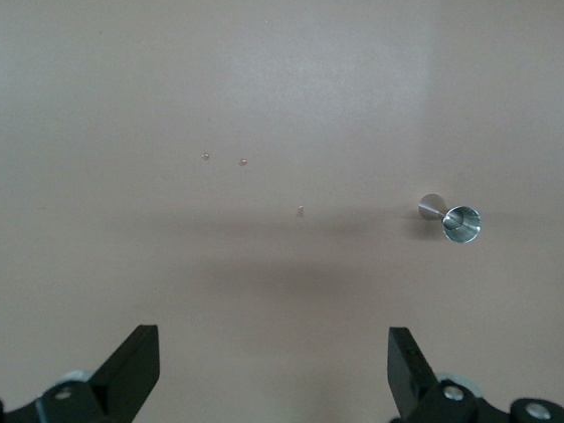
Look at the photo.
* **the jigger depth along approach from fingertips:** 36 centimeters
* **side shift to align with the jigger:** Right: 22 centimeters
